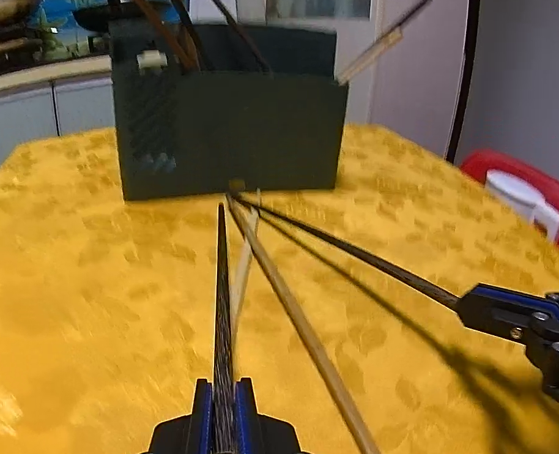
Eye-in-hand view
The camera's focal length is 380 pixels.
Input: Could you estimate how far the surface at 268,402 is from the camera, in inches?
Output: Close to 6.3 inches.
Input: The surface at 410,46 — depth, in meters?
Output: 0.856 meters.
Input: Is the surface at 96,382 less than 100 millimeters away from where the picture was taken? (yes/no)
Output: No.
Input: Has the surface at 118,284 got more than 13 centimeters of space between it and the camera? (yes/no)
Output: Yes.
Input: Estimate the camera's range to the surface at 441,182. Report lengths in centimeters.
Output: 48.0 centimeters, roughly.
